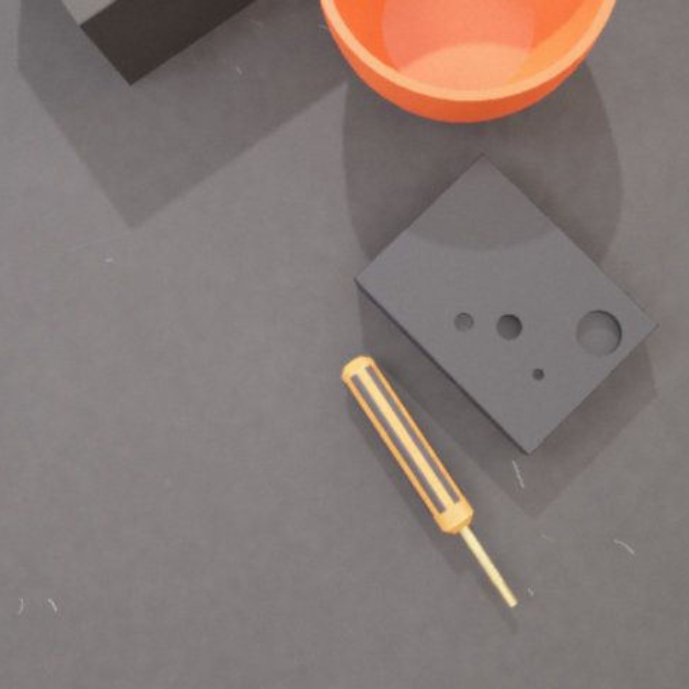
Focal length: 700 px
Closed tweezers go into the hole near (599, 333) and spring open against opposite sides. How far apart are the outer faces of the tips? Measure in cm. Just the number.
1.8
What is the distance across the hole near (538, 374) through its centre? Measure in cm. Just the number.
0.5
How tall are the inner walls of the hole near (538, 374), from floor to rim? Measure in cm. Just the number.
0.4
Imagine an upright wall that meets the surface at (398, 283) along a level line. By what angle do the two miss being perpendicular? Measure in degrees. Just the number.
0
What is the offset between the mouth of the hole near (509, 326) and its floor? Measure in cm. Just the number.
0.8
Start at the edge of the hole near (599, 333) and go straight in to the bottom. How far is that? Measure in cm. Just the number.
0.5
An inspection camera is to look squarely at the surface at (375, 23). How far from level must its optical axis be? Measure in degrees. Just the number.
47
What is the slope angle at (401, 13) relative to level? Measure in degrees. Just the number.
0
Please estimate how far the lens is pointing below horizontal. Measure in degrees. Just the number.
83
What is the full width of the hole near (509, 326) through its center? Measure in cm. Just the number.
1.0
